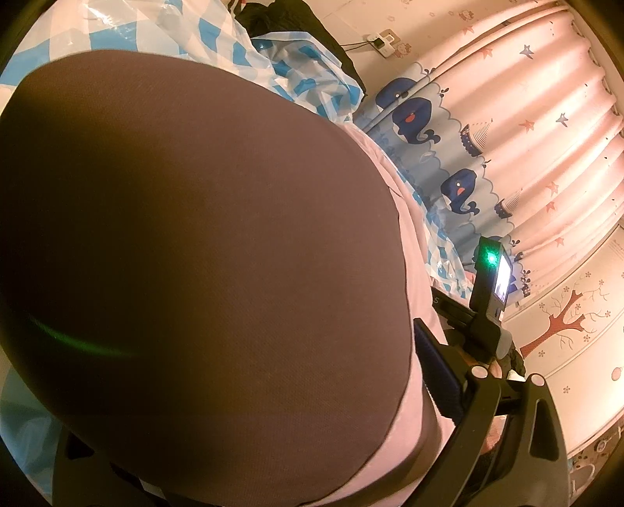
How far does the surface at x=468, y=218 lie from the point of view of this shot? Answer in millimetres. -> about 1076 millimetres
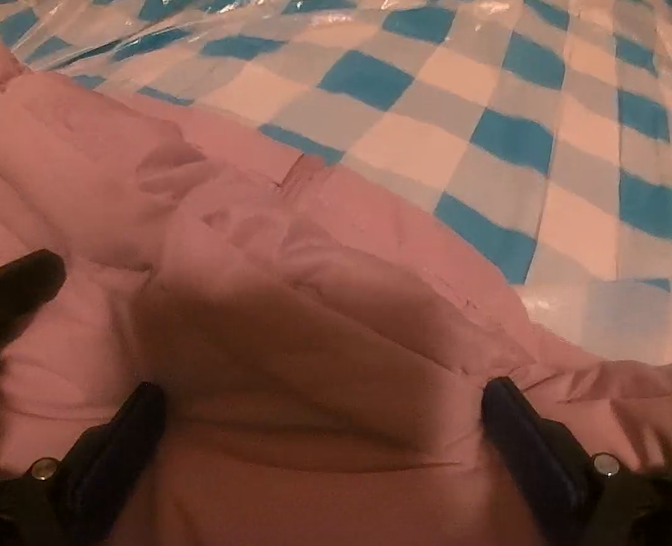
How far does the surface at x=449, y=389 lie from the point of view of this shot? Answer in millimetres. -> about 113 millimetres
